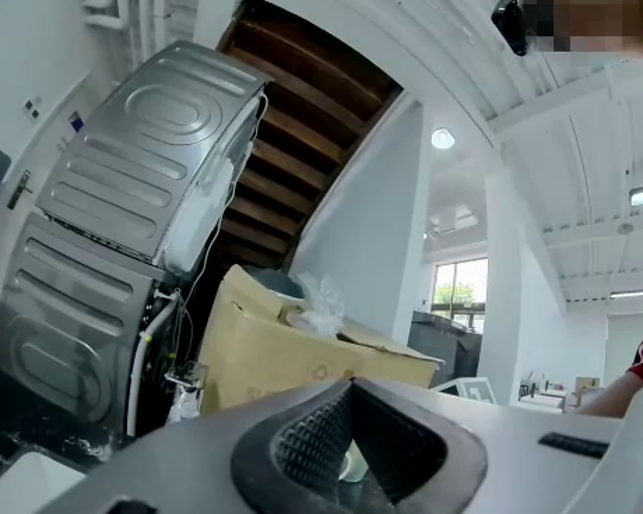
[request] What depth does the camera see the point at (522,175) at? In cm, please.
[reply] ~151.8 centimetres
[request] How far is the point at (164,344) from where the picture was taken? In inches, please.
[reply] ~25.8 inches
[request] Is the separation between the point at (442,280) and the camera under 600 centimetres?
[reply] yes
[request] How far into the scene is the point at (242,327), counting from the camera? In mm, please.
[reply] ~330 millimetres
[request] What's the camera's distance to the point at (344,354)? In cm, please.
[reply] ~37.8 centimetres
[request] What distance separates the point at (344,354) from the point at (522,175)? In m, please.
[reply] ~2.462 metres
